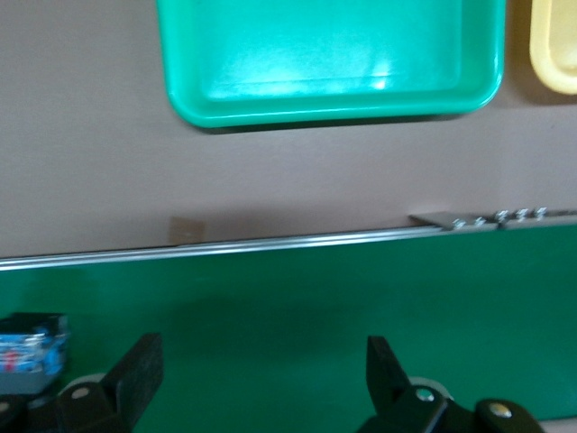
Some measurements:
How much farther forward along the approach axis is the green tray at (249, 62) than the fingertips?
5.1 inches
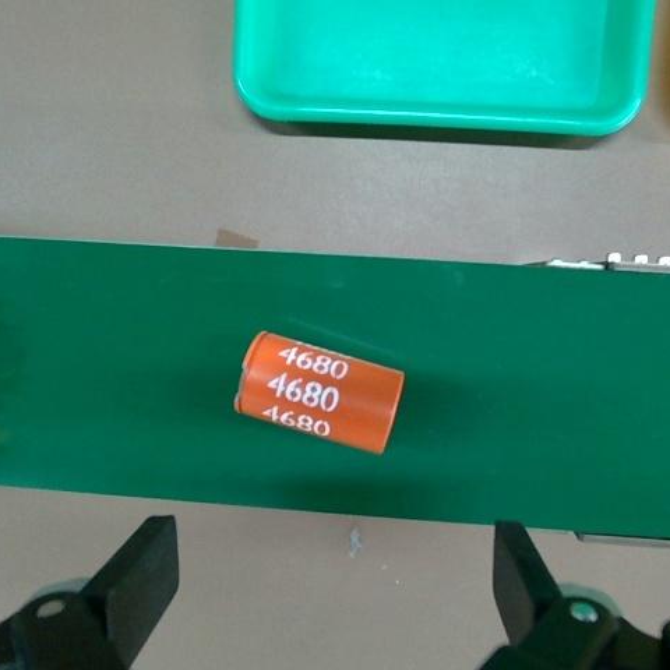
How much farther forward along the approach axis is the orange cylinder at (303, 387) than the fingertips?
2.9 inches
